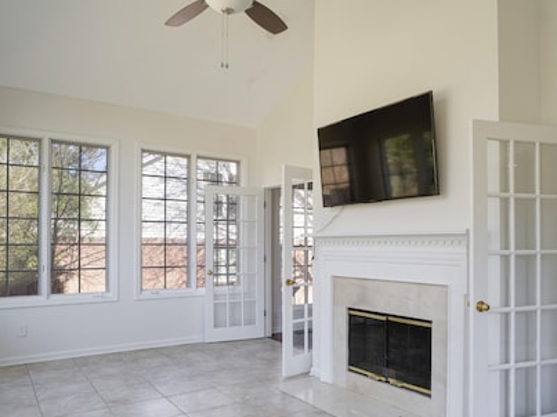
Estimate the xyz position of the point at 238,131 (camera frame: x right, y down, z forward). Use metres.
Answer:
(-0.57, -1.08, 6.56)

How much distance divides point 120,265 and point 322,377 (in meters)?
2.83

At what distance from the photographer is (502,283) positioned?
292 centimetres

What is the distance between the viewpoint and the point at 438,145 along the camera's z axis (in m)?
3.35

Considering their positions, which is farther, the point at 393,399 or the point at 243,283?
the point at 243,283

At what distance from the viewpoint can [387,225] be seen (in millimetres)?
3739

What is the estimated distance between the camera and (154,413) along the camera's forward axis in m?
3.45

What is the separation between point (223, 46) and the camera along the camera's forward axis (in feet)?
17.2

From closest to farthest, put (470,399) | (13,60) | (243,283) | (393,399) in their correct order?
(470,399) < (393,399) < (13,60) < (243,283)

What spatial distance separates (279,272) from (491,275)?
4.08 meters

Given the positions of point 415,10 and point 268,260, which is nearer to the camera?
point 415,10

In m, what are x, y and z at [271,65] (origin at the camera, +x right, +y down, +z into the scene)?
(-0.08, -1.73, 5.63)

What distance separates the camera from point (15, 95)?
201 inches

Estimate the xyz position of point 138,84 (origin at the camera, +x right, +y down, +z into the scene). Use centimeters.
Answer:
(-165, -145, 551)

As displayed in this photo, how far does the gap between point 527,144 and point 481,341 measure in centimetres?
135

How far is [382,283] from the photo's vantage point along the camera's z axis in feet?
12.3

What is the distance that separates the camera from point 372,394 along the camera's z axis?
3764 mm

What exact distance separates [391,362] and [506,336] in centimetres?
105

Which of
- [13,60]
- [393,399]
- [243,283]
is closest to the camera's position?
[393,399]

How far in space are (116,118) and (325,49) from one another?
8.93ft

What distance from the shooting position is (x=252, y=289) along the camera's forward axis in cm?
638

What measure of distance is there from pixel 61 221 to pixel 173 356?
203 cm

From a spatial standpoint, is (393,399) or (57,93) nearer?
(393,399)
